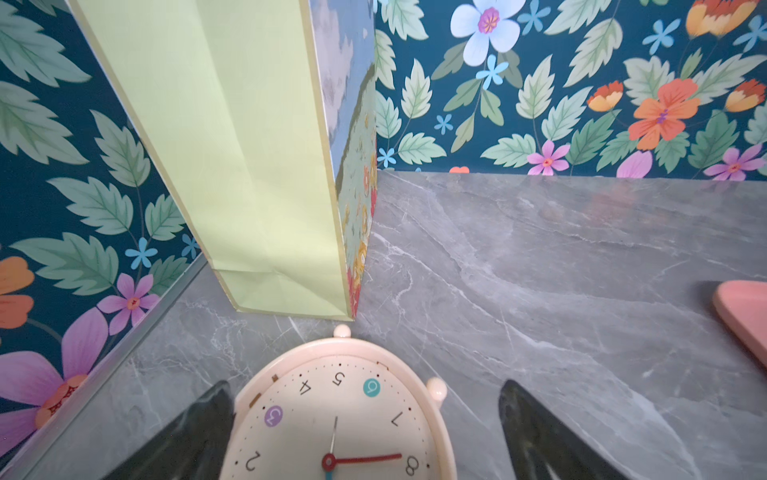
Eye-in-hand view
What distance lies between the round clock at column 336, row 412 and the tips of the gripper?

Around 72 millimetres

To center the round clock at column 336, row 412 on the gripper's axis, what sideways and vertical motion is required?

Left 17 millimetres, down 61 millimetres

